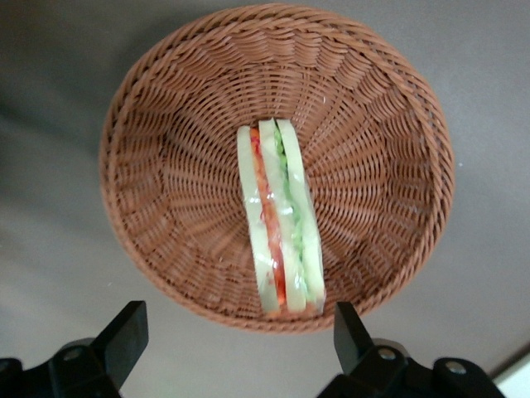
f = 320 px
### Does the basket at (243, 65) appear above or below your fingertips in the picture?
above

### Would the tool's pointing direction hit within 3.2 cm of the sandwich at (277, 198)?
no

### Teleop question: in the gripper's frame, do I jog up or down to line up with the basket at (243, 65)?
up

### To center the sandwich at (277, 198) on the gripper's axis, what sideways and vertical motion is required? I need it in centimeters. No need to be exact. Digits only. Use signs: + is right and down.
2, -4

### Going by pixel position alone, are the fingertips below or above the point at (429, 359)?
above

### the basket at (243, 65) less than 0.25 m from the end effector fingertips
yes

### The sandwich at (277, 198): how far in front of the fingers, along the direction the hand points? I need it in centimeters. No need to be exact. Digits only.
9

